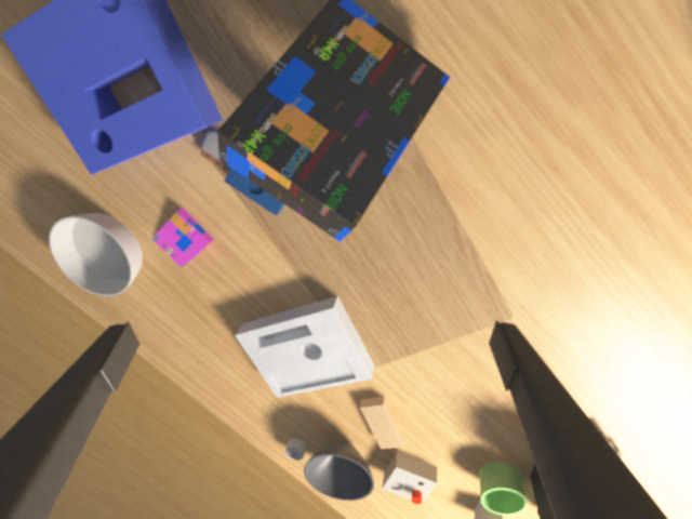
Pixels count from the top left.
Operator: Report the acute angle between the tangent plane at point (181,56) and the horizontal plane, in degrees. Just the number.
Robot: 90
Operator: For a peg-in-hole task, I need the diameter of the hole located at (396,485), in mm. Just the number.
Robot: 24
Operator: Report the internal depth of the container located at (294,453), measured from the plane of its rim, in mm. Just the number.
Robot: 13
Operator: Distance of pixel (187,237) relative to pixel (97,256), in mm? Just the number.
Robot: 160
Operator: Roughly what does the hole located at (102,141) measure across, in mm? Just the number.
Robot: 27
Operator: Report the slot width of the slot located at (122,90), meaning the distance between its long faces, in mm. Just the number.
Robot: 32
